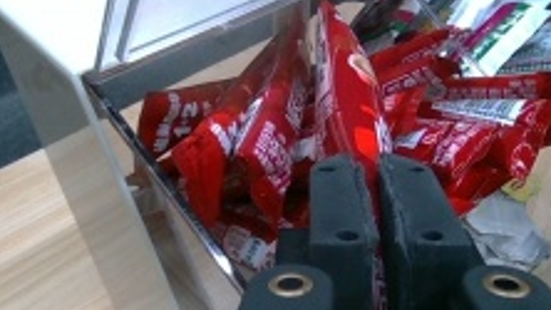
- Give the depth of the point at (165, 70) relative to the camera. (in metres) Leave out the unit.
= 0.157
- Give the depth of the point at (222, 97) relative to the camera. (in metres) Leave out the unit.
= 0.177
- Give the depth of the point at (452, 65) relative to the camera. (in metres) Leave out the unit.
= 0.185
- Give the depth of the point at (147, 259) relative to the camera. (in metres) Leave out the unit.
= 0.183
